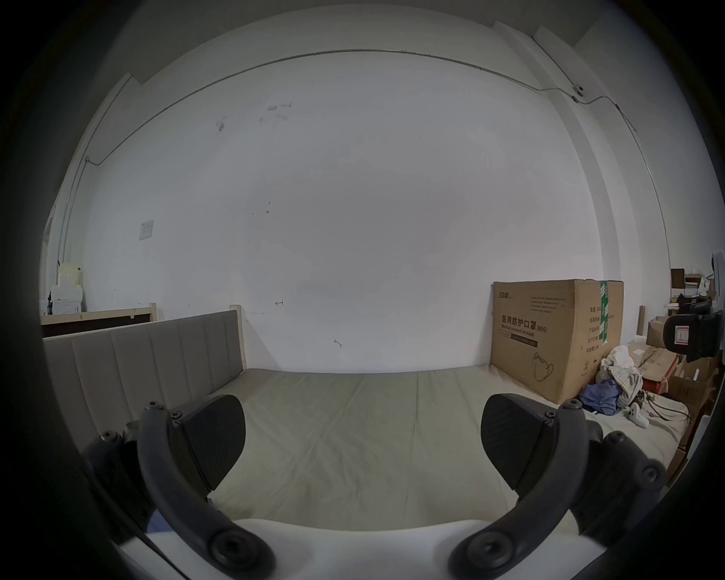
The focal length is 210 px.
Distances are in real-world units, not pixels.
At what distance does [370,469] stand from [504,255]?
1323 millimetres

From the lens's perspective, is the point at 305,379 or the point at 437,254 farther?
the point at 437,254

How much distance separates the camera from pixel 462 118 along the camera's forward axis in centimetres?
113.4

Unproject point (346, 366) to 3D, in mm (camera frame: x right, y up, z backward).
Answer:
(-92, -426, -1160)

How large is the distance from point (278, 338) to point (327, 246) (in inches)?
23.67

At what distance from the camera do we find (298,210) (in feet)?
3.813

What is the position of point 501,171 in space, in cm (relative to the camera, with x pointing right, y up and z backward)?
(96.1, 83.0, -113.6)

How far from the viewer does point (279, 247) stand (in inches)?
45.84

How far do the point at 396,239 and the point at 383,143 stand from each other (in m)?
0.655

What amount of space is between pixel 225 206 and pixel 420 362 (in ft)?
5.191

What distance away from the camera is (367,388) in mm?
930

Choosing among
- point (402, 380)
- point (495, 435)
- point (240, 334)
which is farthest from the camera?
point (240, 334)

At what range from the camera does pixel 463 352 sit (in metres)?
1.158

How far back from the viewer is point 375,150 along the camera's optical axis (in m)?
1.153

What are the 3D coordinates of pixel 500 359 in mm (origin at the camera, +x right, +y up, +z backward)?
(794, -396, -1033)

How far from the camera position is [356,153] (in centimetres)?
115.5

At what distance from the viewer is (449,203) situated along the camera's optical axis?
3.772 feet

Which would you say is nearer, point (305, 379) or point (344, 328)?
point (305, 379)

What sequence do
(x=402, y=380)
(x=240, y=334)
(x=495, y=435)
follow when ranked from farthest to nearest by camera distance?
(x=240, y=334) → (x=402, y=380) → (x=495, y=435)

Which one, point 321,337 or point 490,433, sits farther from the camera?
point 321,337

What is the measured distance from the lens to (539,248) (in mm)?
1141

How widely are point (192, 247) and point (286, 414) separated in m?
1.274

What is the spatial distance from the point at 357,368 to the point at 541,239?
1518 mm
